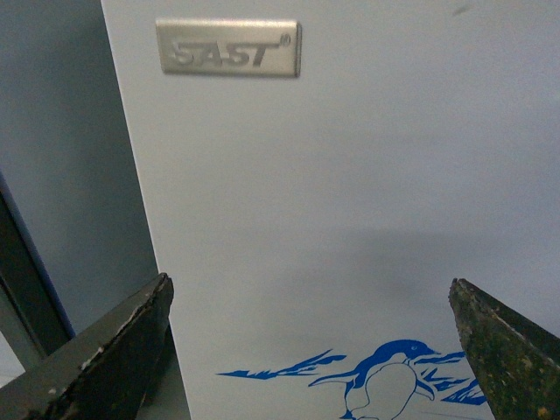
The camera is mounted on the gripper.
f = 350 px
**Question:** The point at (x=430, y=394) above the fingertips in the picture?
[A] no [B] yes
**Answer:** [A] no

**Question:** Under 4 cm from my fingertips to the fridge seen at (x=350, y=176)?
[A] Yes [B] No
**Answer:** [B] No

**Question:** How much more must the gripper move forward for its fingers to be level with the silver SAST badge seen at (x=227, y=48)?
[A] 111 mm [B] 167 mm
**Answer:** [A] 111 mm

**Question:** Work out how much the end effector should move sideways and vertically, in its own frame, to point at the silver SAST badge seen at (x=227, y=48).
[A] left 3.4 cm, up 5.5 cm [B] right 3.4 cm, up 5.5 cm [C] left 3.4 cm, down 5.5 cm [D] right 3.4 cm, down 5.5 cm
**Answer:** [A] left 3.4 cm, up 5.5 cm

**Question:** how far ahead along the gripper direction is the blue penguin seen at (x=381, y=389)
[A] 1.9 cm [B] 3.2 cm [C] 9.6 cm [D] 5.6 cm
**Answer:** [C] 9.6 cm

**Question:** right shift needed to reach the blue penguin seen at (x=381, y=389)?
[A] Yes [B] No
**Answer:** [A] Yes

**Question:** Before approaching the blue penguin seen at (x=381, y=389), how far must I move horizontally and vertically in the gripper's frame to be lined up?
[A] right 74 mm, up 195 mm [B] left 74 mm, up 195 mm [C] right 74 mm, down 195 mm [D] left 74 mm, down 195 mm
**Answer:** [C] right 74 mm, down 195 mm

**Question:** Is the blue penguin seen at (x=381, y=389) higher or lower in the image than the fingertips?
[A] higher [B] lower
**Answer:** [B] lower

